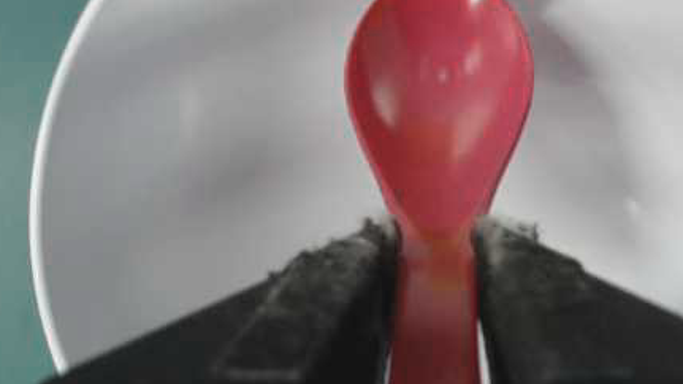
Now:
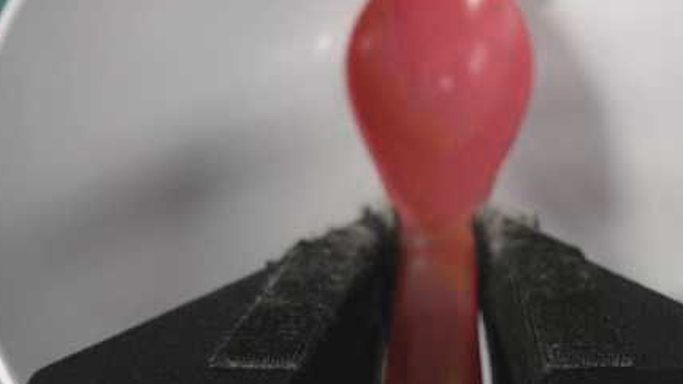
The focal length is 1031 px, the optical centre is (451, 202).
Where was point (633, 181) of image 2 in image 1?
[668, 209]
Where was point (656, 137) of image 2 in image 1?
out of view
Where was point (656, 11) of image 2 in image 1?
out of view
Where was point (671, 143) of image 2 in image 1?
out of view
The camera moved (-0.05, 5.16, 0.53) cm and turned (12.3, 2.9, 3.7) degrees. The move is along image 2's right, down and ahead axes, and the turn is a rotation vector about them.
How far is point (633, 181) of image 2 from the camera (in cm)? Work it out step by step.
In image 1: (668, 209)
Lens distortion: small
With the camera's turn undone = (668, 209) rotated by (-12.3, -2.9, -3.7) degrees = (626, 420)
Disparity in y = 420 - 181 = 239 px
Pixels from centre = 420 - 202 = 218 px
Depth = (focal length · move down - pixels from centre · move ahead) / disparity = (1031 · 5.16 - 218 · 0.53) / 239 = (5319.96 - 115.54) / 239 = 5204.42 / 239 = 21.8 cm
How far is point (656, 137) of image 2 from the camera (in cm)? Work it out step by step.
In image 1: out of view, so can't triangulate
Estimated depth ≈ 21.5 cm
